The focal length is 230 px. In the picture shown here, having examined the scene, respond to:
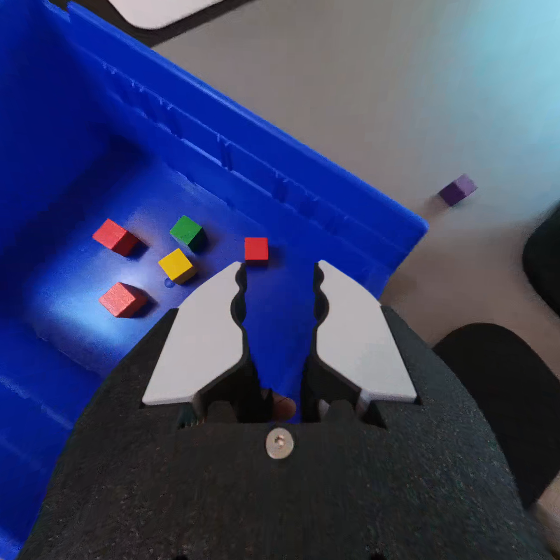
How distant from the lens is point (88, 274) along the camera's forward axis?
20.2 cm

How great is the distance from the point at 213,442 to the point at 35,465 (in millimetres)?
133

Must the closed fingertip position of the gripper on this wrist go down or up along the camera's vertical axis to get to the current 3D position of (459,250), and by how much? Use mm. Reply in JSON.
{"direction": "up", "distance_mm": 21}

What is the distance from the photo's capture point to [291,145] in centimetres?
13.0

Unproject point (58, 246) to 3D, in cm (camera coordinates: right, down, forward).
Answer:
(-19.3, -2.9, 20.5)

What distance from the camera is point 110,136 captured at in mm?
222

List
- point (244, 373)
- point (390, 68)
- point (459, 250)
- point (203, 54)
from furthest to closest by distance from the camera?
point (390, 68)
point (203, 54)
point (459, 250)
point (244, 373)

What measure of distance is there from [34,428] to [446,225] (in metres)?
0.357

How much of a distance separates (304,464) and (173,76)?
190mm

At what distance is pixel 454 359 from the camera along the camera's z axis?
20.6cm

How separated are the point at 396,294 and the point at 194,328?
202 mm

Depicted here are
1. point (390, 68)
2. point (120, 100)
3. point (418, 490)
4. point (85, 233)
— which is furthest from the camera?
point (390, 68)

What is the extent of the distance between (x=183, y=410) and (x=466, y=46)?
488 mm

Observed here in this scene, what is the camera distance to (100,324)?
19.6cm

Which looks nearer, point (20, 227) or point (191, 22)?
point (20, 227)

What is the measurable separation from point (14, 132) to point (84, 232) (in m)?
0.077

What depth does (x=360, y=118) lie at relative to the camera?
26.4 centimetres

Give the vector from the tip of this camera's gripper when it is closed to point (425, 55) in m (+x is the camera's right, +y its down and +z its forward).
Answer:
(0.181, -0.270, 0.148)

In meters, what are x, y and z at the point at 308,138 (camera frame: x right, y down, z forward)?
(0.031, -0.153, 0.253)

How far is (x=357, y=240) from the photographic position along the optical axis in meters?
0.164

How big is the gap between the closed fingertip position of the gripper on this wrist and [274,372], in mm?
104

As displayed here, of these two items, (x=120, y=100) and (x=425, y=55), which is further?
(x=425, y=55)

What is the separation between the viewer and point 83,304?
19.7cm

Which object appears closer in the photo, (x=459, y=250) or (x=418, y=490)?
(x=418, y=490)

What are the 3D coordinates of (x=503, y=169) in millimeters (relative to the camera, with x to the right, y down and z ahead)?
(254, -126, 267)

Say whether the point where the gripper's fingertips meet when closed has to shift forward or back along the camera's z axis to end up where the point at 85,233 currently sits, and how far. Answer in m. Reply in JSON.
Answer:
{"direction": "forward", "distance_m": 0.065}

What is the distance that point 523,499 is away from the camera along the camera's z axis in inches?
7.13
